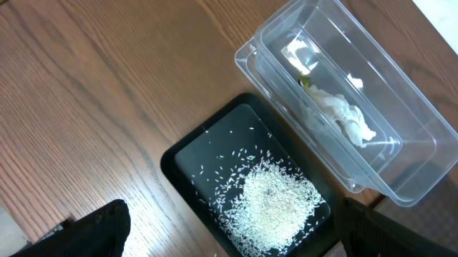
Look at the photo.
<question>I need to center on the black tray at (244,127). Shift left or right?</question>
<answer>right</answer>
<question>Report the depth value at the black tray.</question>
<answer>400 mm</answer>
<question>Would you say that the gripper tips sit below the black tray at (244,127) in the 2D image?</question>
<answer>yes</answer>
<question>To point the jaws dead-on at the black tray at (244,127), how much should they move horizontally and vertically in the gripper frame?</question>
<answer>right by 23 mm and down by 102 mm</answer>
